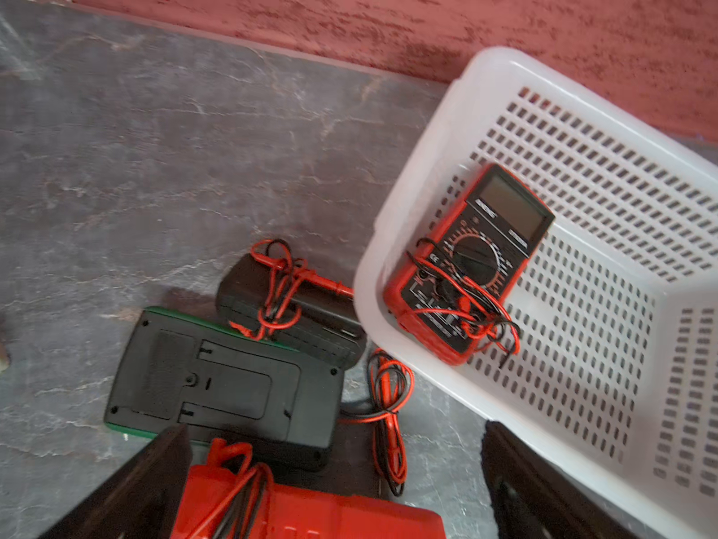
(1) I need to know: is the surface at (246, 395) nearer the camera than the surface at (600, 515) is? True or false?
Solution: false
(2) Between the surface at (259, 504) and the surface at (600, 515), what's the distance, in centimetres? Digits only.
Solution: 17.2
(3) How far is the surface at (45, 298) from where the picture was taken, in centimetres? Digits only.
Solution: 23.4
(4) what is distance between the surface at (652, 208) and the surface at (469, 336)
Answer in centimetres. Digits only.
Solution: 21.9
(5) Give me the range from the camera to the surface at (282, 139). Answer in centimetres. Digits only.
Solution: 31.9
